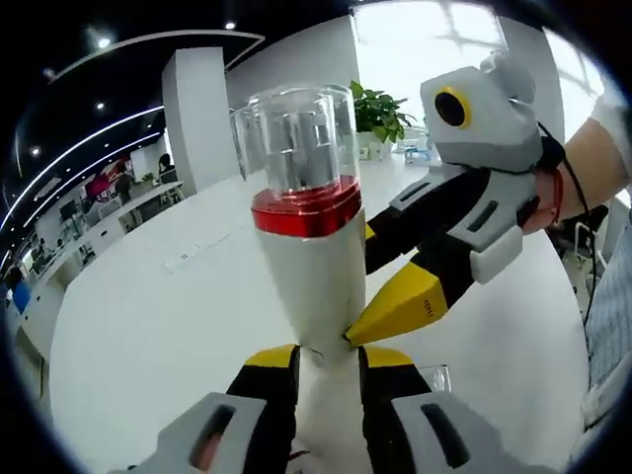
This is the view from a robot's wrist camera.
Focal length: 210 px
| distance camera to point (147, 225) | 54.6cm |
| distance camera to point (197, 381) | 12.6cm |
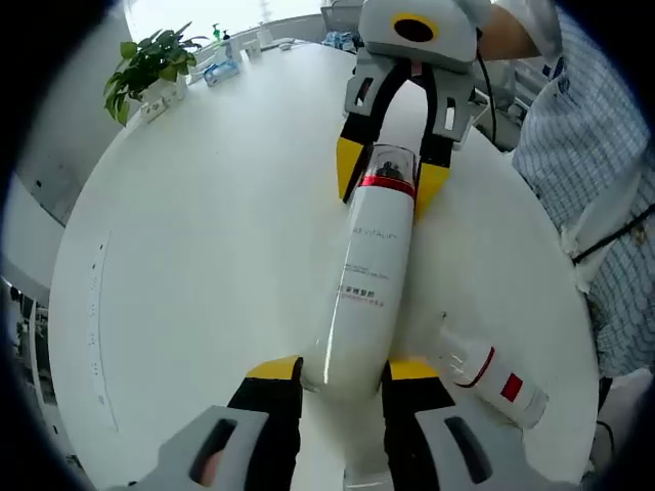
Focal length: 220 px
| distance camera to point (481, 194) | 16.8cm |
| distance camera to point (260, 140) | 21.9cm |
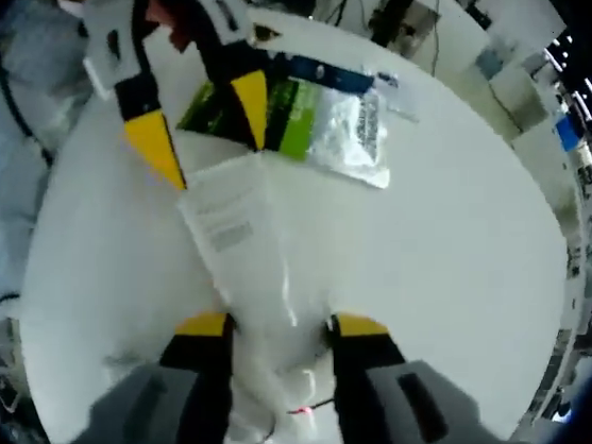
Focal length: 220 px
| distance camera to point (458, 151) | 27.4cm |
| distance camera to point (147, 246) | 12.3cm |
